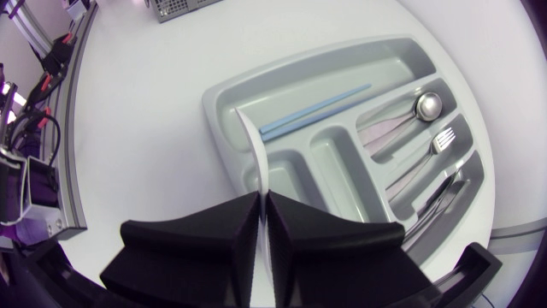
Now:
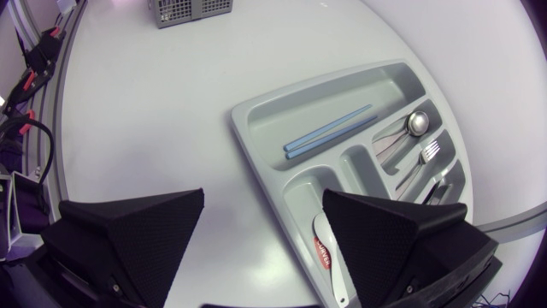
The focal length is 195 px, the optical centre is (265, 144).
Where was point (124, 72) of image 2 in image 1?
[123, 67]
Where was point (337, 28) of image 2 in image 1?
[338, 7]
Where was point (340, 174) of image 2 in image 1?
[310, 159]
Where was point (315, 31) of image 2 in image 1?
[312, 11]
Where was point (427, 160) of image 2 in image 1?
[440, 149]
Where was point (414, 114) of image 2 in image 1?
[423, 95]
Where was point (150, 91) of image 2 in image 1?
[143, 82]
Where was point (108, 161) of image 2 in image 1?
[107, 146]
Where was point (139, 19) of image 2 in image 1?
[144, 16]
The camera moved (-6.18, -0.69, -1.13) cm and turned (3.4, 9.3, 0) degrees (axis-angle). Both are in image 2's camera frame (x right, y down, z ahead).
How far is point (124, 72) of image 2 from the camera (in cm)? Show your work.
Same point in image 1: (123, 67)
Lens distortion: too large to triangulate
Estimated depth ≈ 22.0 cm
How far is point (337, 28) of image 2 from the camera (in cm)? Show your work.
Same point in image 1: (338, 7)
Lens distortion: too large to triangulate
Estimated depth ≈ 35.9 cm
